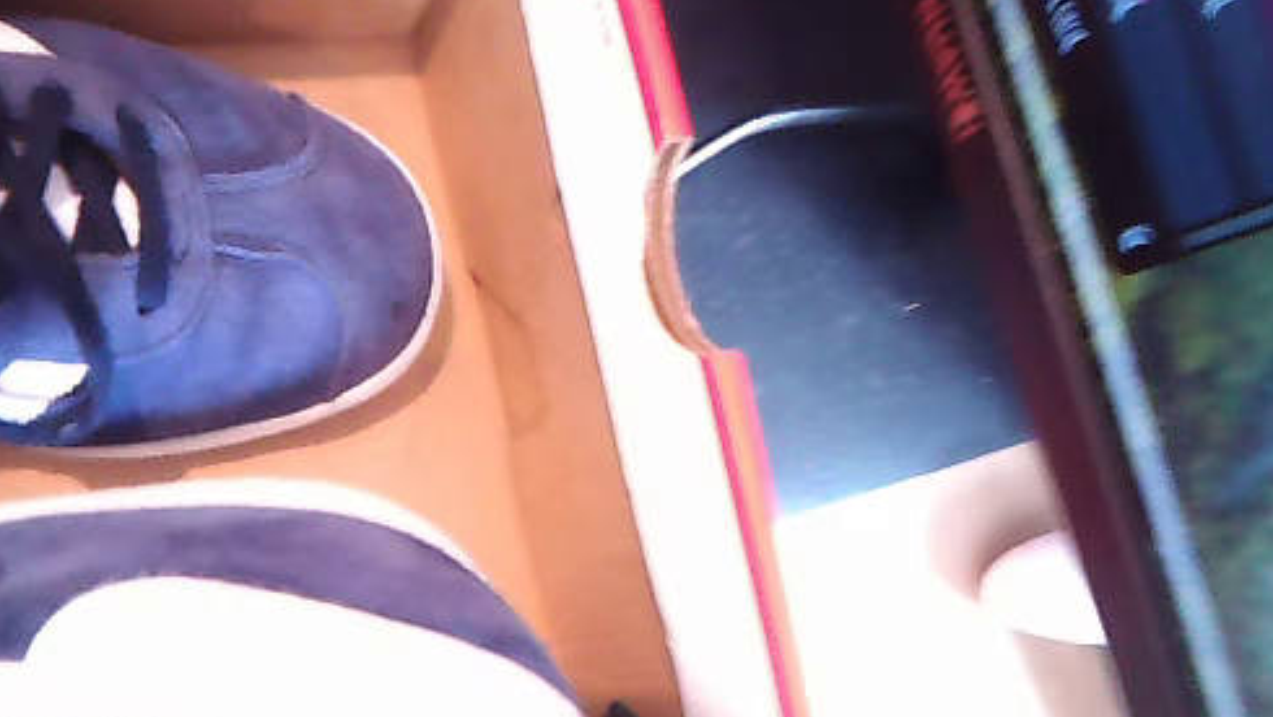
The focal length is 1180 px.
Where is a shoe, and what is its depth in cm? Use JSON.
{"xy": [61, 235], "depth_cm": 22.1}
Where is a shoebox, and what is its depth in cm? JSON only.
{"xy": [466, 9], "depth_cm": 29.6}
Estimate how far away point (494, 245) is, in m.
0.317
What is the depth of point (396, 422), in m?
0.314
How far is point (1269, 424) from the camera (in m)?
0.224
